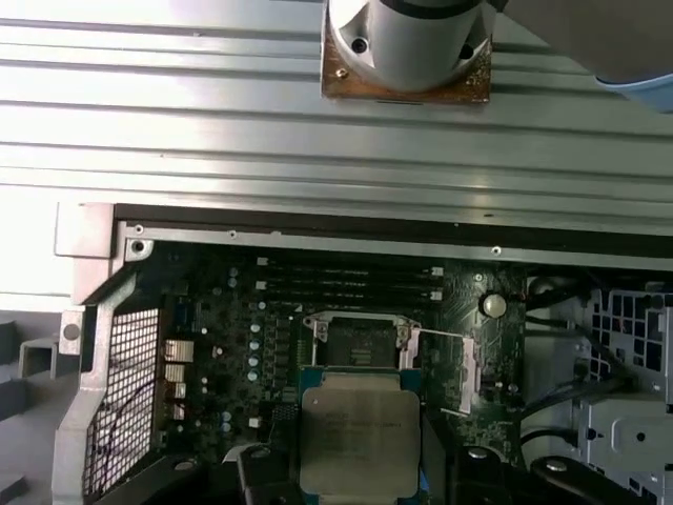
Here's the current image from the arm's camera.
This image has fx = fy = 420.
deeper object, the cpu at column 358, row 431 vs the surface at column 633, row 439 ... the surface at column 633, row 439
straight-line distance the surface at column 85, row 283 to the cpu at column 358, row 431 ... 16 centimetres
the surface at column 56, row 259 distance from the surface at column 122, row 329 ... 18 centimetres
